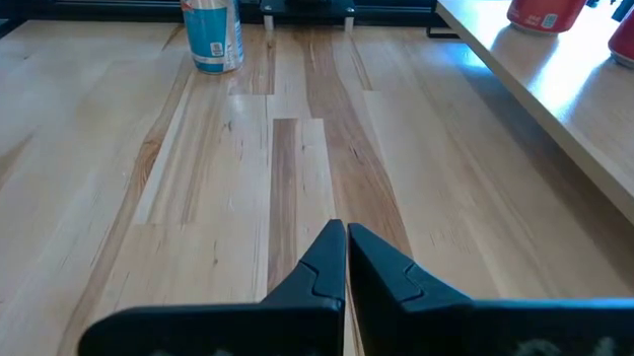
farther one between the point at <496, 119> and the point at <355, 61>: The point at <355, 61>
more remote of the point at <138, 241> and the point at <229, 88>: The point at <229, 88>
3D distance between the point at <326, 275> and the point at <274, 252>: 13.8 cm
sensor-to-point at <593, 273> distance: 19.7 cm
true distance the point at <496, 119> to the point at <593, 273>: 16.2 cm
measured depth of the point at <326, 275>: 6.7 cm
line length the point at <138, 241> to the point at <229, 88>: 18.3 cm
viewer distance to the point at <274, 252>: 20.0 cm
